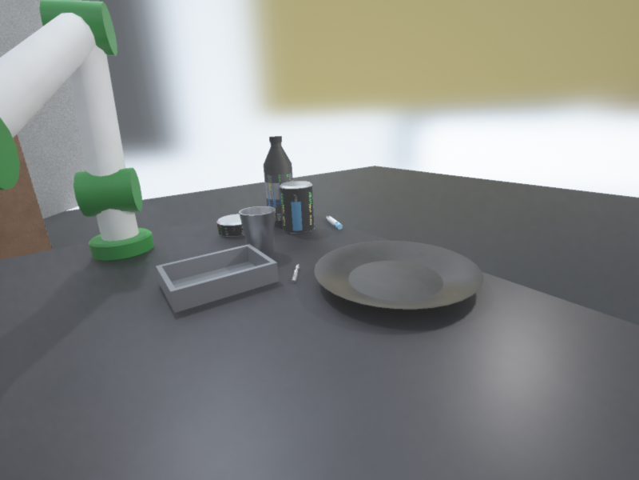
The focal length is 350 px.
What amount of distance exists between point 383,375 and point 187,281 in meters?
0.37

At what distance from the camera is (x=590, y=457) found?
0.27 m

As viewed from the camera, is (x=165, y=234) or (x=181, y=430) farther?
(x=165, y=234)

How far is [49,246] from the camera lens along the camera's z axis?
4.856ft

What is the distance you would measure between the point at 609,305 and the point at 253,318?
6.595 ft

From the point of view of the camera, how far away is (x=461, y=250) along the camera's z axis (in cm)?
251.9

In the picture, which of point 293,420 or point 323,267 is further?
point 323,267

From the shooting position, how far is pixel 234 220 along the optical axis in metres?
0.81

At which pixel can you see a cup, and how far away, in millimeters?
(259,228), 647 millimeters

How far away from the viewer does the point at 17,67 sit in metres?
0.47

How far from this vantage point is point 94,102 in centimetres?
65.0

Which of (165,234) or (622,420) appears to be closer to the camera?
(622,420)

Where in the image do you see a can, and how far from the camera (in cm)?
(230, 226), 78.5 cm

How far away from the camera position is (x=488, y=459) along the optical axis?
10.53 inches

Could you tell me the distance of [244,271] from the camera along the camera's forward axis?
536mm

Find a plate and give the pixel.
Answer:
(398, 274)

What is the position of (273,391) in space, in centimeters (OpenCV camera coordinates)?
(-4.5, 14.7, 34.3)

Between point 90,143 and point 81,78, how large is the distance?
0.374 ft

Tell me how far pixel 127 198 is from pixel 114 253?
0.11 metres

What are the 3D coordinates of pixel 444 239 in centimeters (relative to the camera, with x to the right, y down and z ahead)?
(97.4, -0.3, 275.4)
